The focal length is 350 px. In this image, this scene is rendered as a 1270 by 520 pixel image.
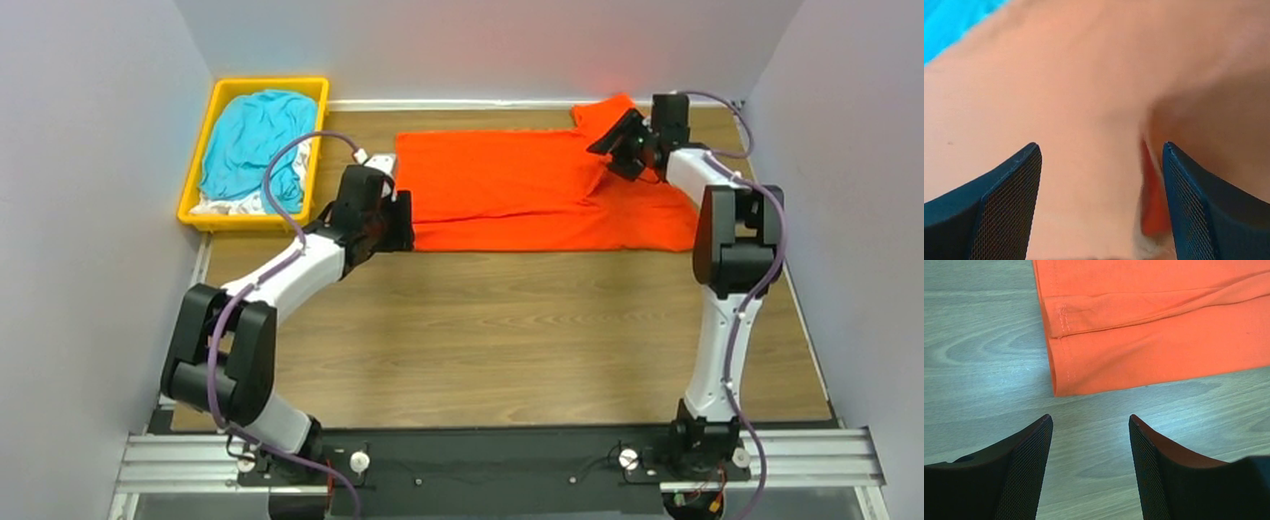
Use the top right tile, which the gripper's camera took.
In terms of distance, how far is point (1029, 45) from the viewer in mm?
234

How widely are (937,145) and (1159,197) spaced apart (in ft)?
0.923

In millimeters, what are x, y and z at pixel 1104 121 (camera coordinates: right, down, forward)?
(5, -5, 205)

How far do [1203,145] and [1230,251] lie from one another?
0.350ft

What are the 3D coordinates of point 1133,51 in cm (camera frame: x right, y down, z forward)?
(1.9, -4.1, 17.9)

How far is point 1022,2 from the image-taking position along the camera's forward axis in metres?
0.225

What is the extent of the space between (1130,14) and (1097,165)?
0.311ft

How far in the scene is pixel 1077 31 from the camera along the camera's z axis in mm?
202

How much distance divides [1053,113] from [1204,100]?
111 mm

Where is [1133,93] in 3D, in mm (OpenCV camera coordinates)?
(20, -20, 186)

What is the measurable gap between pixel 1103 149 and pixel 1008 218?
11.0 centimetres

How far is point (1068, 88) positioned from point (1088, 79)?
0.018 m

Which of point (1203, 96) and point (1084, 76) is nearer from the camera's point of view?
point (1203, 96)

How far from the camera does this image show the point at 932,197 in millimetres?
431

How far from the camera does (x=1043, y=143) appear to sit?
252 mm

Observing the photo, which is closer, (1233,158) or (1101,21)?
(1233,158)

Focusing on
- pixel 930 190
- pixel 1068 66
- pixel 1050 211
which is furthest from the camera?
pixel 930 190

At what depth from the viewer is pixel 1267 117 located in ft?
0.464

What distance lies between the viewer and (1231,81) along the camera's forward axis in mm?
148

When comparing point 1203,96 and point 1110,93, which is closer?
point 1203,96

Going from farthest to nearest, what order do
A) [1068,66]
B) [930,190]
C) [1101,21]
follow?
[930,190] → [1068,66] → [1101,21]

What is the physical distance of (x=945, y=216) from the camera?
0.253 ft

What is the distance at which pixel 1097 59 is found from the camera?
19.6 centimetres
